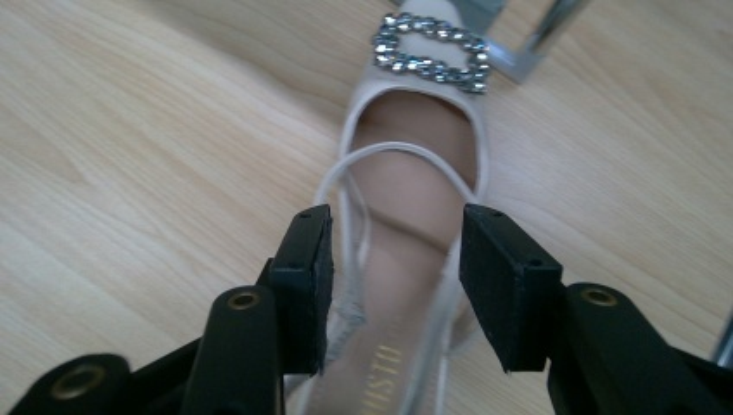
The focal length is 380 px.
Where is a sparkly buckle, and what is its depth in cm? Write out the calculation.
Position in the image: (467, 78)
Endpoints: (375, 35), (487, 65)
Apparent size = √((487 - 375)² + (65 - 35)²) = 116 px
Physical size ≈ 6.6 cm
Distance = focal length × physical size / apparent size = 380 × 6.6 / 116 = 21.6 cm
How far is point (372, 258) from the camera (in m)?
0.201
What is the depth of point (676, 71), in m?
0.228
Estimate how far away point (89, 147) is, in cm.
20.3
